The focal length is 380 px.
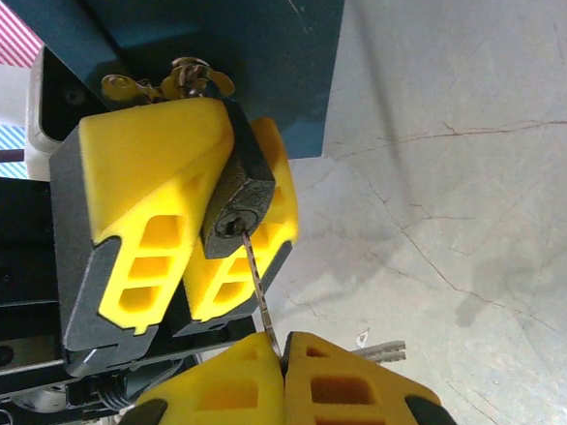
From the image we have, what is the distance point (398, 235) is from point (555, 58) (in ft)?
0.244

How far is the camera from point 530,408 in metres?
0.103

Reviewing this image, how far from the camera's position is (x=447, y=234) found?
128mm

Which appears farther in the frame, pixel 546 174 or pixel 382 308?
pixel 382 308

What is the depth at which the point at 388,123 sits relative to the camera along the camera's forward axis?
15.5 cm

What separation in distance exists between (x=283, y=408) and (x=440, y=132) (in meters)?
0.107

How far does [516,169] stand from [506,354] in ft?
0.175

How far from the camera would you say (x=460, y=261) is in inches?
4.88

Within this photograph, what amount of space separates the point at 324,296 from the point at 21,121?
596mm

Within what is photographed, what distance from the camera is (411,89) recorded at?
145 mm

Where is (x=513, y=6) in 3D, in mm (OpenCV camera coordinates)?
(67, -60, 110)

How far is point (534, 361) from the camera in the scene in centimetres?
10.2

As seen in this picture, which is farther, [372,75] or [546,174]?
[372,75]

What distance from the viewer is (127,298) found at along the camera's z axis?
0.110m

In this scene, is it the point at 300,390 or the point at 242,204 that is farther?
the point at 242,204

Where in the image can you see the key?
[256, 280]

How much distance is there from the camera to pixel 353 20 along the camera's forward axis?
177 mm

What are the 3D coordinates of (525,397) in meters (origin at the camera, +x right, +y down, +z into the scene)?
(0.067, 0.051, 0.104)
